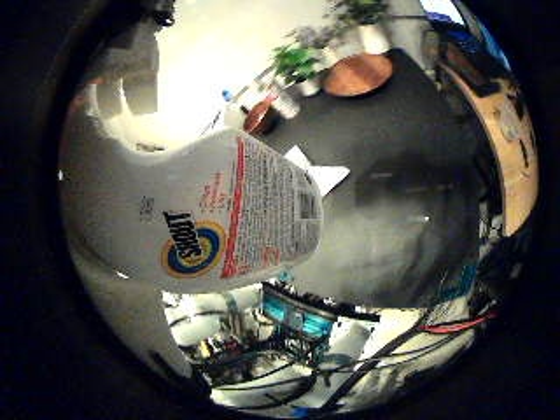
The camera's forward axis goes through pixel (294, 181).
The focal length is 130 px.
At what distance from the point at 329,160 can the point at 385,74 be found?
347 mm

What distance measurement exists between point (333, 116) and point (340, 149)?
136 millimetres

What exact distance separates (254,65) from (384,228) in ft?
2.892

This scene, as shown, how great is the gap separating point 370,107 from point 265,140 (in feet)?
1.490

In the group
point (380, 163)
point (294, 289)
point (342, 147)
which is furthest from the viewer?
point (294, 289)

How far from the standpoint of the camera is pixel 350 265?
25.8 cm

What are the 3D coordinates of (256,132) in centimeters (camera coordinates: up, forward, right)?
(19.2, 52.9, -17.9)

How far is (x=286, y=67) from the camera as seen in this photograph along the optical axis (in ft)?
1.241

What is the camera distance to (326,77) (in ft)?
1.462

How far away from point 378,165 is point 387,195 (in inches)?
2.99

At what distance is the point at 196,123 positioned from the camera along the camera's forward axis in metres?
1.001

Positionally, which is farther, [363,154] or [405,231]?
[363,154]

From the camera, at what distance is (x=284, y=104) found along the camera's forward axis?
0.460 metres

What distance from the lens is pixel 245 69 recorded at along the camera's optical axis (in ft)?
1.853

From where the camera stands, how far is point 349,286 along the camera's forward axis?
24.1 centimetres

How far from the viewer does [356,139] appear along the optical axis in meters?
0.346

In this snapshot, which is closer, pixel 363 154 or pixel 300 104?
pixel 363 154

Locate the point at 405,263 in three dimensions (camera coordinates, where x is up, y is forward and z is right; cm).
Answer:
(-18.3, 19.4, 22.7)

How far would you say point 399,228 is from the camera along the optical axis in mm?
227

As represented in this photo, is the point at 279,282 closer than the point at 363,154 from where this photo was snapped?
No

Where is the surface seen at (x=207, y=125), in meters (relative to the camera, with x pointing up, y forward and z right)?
(0.494, 1.037, -0.862)

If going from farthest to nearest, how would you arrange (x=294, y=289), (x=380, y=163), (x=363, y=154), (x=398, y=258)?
(x=294, y=289), (x=363, y=154), (x=380, y=163), (x=398, y=258)

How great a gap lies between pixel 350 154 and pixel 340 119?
134 millimetres
